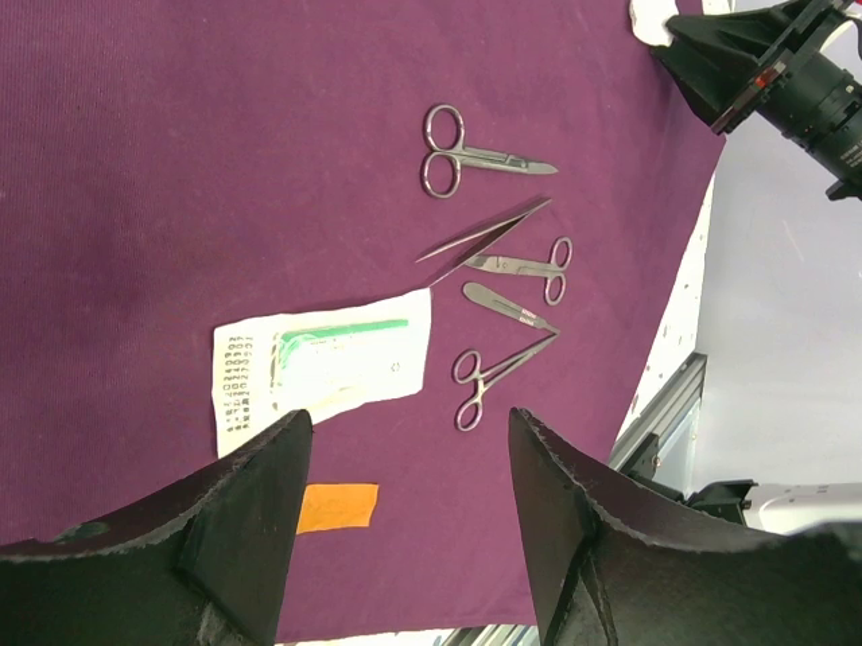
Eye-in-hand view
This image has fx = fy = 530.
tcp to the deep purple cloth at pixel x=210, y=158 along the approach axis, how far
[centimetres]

9.3cm

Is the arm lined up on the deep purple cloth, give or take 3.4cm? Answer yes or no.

no

